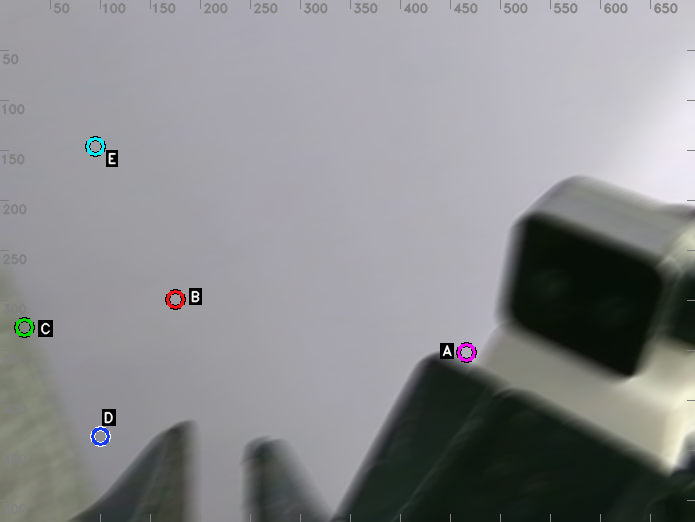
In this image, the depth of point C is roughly 0.789 m.
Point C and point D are 0.133 m apart.
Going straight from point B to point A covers 0.284 m.
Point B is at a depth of 0.804 m.
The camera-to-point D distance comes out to 0.801 m.
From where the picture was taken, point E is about 0.819 m away.
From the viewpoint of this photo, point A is 0.781 m away.
